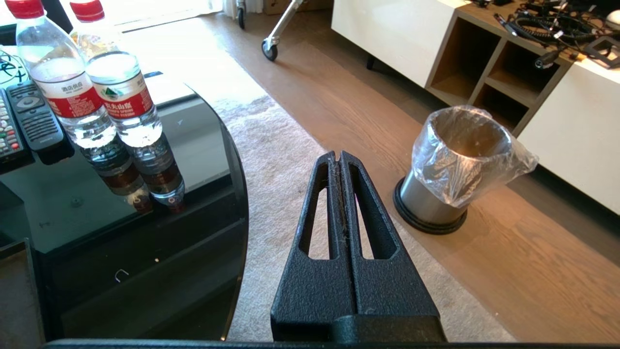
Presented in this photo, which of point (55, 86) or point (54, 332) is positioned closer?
point (54, 332)

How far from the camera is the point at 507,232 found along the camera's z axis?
0.962 metres

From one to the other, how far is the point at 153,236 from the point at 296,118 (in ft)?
3.068

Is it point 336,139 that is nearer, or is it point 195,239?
point 195,239

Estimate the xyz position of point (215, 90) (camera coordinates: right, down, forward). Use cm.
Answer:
(-40.6, -38.8, 134.0)

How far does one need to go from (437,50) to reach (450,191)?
67.1 centimetres

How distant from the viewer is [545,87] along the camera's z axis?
0.890 metres

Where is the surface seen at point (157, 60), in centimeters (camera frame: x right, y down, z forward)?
(-71.8, -56.6, 146.5)

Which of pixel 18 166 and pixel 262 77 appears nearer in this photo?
pixel 18 166

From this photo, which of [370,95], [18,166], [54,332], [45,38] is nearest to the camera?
[54,332]

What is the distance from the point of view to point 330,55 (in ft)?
5.197

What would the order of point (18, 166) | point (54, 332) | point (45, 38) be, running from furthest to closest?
1. point (18, 166)
2. point (45, 38)
3. point (54, 332)

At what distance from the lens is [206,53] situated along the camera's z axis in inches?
60.25

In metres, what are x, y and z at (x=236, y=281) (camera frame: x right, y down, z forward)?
(-0.085, 0.115, 0.362)

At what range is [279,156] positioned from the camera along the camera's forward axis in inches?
43.71

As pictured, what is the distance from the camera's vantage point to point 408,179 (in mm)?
934

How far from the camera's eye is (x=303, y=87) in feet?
4.576

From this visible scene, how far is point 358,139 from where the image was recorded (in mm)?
1200

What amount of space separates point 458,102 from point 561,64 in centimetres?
35.4

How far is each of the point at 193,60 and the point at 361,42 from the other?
0.789 m

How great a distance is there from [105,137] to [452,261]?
87.3 cm

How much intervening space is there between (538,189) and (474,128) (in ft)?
1.460

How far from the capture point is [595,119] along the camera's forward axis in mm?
827
